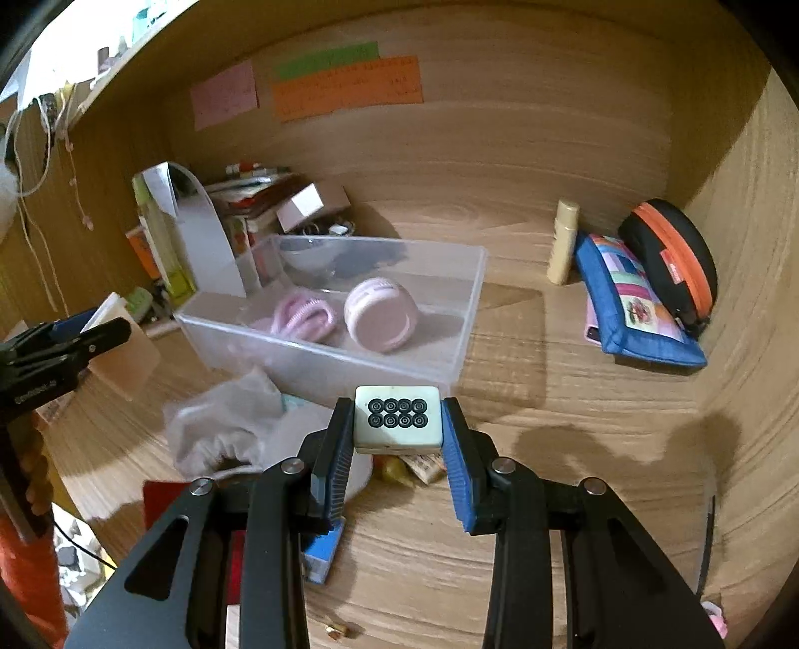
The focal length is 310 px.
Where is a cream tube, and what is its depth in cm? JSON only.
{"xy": [565, 240], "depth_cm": 29.6}
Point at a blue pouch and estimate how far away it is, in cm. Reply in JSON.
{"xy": [634, 304], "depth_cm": 20.6}
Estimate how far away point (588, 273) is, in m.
0.269
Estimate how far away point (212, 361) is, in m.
0.273
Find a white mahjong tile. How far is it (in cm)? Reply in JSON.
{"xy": [398, 422], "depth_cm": 10.7}
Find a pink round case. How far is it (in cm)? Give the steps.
Pixel: (382, 314)
Opposite edges: (346, 300), (414, 332)
Apparent span = √((414 - 346)² + (332 - 300)²) = 75 px
Actual span ≈ 6.5 cm
Depth = focal length × actual span / apparent span = 310 × 6.5 / 75 = 26.9 cm
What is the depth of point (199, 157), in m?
0.392
